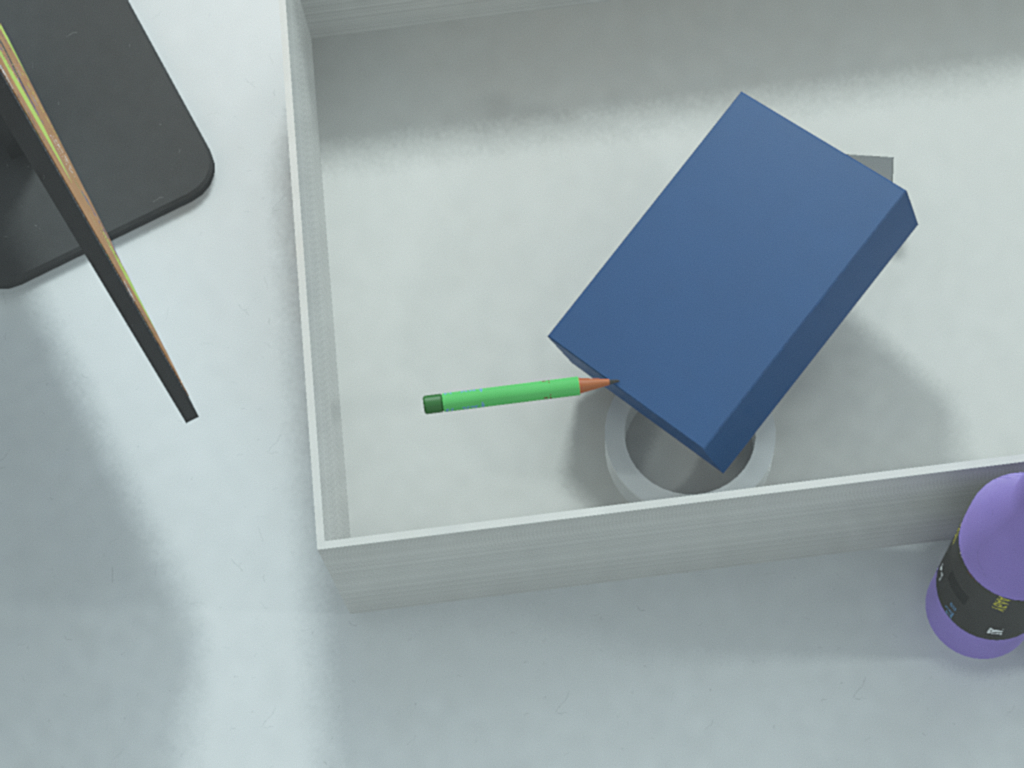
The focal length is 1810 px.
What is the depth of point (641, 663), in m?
1.023
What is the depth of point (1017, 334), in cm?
108.6
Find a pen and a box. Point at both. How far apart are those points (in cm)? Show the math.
Pen: pixel (511, 394), depth ≈ 100.4 cm
Box: pixel (735, 279), depth ≈ 100.6 cm
Difference in the image plane ≈ 14.0 cm
Depth difference = 100.6 - 100.4 = 0.2 cm
Total distance = √(difference in the image plane² + depth difference²) = √(14.0² + 0.2²) = 14.0 cm
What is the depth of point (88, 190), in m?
1.157
